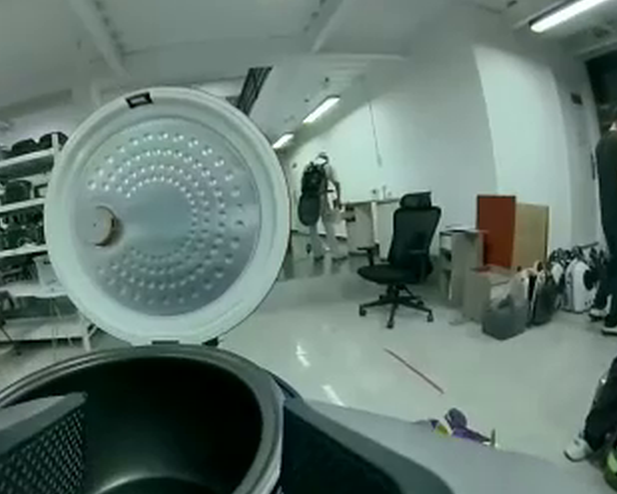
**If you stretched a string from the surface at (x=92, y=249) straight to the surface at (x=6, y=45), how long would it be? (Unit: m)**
3.06 m

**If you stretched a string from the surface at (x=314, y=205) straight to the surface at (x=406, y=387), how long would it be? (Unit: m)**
2.70 m

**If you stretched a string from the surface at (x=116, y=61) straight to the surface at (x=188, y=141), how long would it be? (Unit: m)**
3.05 m

